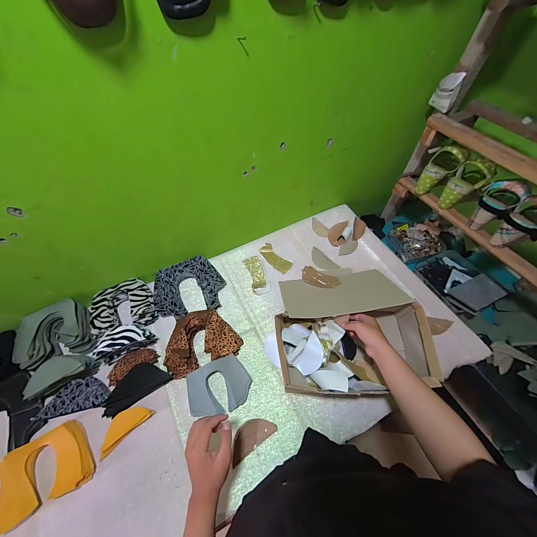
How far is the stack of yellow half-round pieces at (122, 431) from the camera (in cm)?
51.2
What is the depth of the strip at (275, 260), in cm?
75.3
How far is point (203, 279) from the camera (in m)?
0.672
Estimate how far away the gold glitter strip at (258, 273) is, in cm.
73.0
